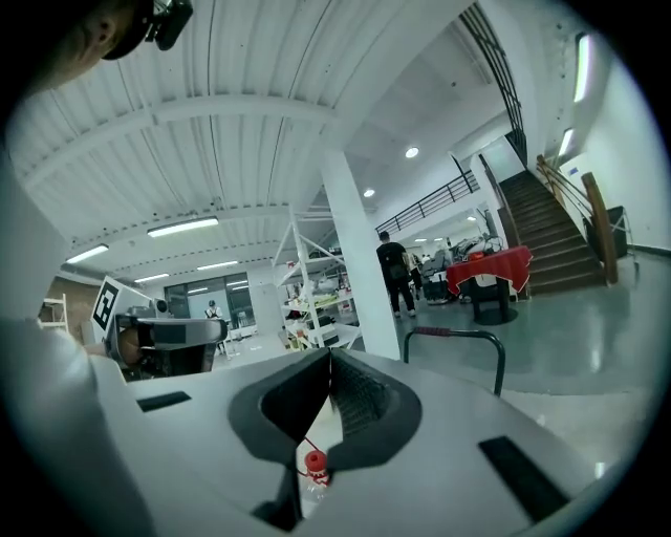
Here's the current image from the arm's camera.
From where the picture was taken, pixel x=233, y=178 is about 6.0 ft away.
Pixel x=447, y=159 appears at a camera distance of 16.0 ft.
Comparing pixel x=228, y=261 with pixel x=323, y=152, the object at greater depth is pixel x=228, y=261.
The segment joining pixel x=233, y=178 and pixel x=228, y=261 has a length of 11.1 ft.
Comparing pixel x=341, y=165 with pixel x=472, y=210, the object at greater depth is pixel x=472, y=210.
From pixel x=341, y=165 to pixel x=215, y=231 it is 10.1 ft.
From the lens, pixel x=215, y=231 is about 9.9 ft away.
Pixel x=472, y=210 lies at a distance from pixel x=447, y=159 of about 7.8 ft.
